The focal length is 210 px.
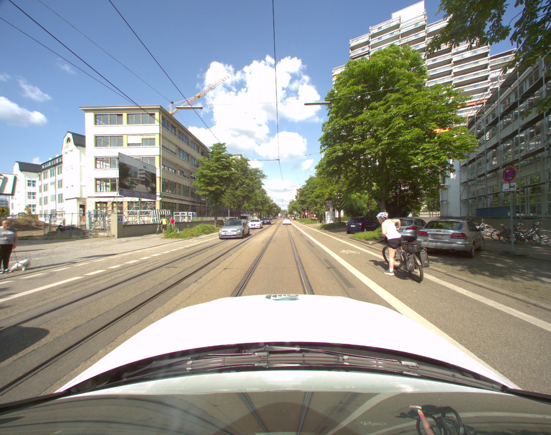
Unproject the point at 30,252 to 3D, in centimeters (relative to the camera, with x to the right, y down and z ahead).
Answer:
(-1152, 167, 954)

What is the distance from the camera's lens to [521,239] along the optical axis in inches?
422

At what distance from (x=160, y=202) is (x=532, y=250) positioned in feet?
140

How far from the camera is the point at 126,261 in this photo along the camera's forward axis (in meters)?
7.62

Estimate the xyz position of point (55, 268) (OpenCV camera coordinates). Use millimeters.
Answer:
(-7638, 1757, 7039)

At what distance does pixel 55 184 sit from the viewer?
60.0 m

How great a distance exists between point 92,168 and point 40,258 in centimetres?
3811

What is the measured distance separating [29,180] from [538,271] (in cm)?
10908

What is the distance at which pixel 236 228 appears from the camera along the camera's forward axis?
15.0m

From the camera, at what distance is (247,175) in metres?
42.6

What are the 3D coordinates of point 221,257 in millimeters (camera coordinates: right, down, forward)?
(-2230, 1575, 7889)

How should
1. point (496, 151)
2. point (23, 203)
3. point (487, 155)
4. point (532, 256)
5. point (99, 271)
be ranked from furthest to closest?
point (23, 203), point (487, 155), point (496, 151), point (532, 256), point (99, 271)

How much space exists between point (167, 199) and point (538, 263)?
144ft

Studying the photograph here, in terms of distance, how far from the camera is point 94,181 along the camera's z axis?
3669cm

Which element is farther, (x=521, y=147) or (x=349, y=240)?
(x=521, y=147)

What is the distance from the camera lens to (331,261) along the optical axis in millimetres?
7043

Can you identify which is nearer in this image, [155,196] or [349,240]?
[349,240]

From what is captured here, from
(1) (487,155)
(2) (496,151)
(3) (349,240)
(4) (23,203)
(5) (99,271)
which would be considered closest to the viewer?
(5) (99,271)

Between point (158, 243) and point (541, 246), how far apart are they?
2121cm

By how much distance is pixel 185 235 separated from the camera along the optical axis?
18087 millimetres

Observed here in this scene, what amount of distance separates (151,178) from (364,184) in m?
21.4

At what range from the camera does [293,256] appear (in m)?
7.95

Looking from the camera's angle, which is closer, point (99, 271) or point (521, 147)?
point (99, 271)
